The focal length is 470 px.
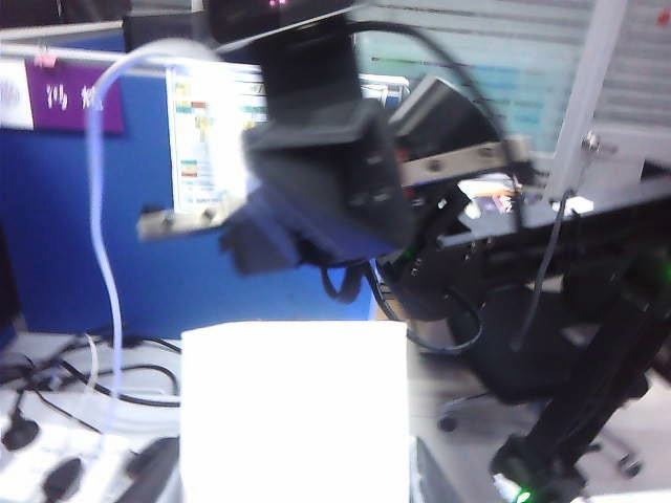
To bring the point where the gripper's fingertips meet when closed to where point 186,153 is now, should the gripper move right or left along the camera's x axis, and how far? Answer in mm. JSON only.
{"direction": "left", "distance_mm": 213}

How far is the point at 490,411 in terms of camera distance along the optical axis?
176.3 cm

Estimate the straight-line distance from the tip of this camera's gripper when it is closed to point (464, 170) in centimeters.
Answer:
14.2

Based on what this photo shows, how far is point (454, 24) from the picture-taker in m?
1.88

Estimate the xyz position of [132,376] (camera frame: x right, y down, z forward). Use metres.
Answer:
(-0.326, 0.191, 0.736)

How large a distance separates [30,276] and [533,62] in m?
1.91

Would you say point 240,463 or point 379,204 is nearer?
point 240,463

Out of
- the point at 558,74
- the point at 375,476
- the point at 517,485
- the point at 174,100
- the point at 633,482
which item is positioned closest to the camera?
the point at 375,476

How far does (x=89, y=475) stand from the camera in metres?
0.50

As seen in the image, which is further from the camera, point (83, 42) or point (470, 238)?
point (83, 42)

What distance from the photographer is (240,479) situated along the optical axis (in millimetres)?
82

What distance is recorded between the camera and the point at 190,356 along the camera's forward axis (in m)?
0.09

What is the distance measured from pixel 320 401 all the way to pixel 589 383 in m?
0.45

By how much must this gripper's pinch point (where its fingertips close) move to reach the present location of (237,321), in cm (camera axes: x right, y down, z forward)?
(-17.1, 7.8, 70.7)

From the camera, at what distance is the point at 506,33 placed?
6.185 ft

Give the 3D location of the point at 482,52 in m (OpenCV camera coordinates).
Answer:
(0.557, -0.806, 1.928)

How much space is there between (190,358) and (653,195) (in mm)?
403

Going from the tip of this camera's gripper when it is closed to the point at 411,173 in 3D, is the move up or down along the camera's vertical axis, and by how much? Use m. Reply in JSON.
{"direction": "up", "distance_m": 0.072}

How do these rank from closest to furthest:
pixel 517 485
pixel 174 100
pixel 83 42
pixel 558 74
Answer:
pixel 517 485 < pixel 174 100 < pixel 83 42 < pixel 558 74

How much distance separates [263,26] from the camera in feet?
0.69

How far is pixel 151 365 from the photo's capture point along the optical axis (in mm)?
766

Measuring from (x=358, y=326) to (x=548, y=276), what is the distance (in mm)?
294

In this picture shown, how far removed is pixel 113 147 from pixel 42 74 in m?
0.12

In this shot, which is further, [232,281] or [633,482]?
[633,482]

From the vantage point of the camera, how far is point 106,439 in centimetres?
57.3

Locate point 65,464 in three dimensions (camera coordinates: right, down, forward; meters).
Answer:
(-0.293, 0.223, 0.501)

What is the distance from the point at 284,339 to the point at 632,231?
1.211 ft
